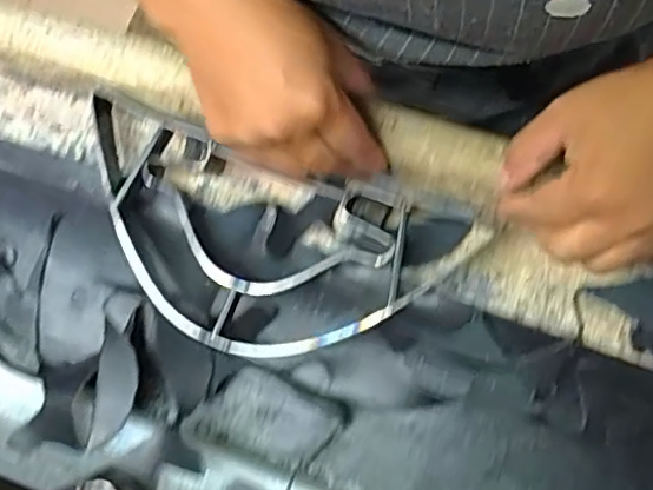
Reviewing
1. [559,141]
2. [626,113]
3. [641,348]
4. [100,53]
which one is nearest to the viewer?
[626,113]

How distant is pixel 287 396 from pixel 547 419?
0.540 ft

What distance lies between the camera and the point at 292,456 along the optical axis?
44.2 centimetres

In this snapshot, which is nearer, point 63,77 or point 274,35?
point 274,35

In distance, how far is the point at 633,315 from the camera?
40.5 cm

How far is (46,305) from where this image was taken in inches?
18.80

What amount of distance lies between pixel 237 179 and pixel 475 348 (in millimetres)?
189

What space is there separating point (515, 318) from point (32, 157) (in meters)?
0.347

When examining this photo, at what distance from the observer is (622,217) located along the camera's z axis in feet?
1.086

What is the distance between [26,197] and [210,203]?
136 millimetres

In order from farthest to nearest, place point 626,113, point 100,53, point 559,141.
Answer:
point 100,53, point 559,141, point 626,113

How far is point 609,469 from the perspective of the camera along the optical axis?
41.2 cm

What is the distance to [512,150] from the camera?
0.376 meters

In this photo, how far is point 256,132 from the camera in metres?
0.356

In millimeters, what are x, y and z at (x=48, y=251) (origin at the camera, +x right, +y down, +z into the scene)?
(-196, 5, 481)

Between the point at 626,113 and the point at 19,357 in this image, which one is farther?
the point at 19,357

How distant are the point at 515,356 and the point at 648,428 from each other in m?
0.088

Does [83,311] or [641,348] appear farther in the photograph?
[83,311]

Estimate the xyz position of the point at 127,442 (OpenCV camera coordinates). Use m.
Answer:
(-0.122, 0.122, 0.421)

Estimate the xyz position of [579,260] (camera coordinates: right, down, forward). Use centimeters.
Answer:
(13.5, 0.9, 36.6)

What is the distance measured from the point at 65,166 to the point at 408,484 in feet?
1.034

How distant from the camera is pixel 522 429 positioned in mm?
422

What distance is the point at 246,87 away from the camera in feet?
1.131
